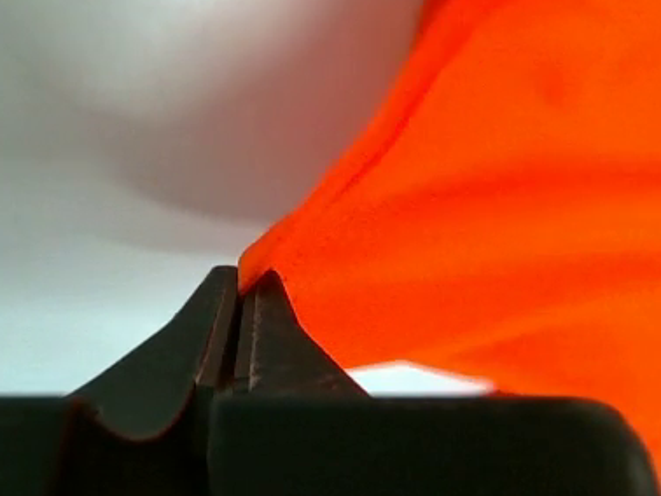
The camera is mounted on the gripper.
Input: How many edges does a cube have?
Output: A cube has 12 edges.
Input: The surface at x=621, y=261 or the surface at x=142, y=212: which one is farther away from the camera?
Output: the surface at x=621, y=261
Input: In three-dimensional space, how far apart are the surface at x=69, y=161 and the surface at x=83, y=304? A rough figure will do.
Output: about 55 mm
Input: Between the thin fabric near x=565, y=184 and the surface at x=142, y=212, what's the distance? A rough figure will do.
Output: about 125 mm
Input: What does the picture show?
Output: A dark gripper is pinching the edge of a bright orange cloth in front of a pale, blurry background.
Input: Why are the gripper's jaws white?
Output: The gripper's jaws aren't white; they're dark, close to black.
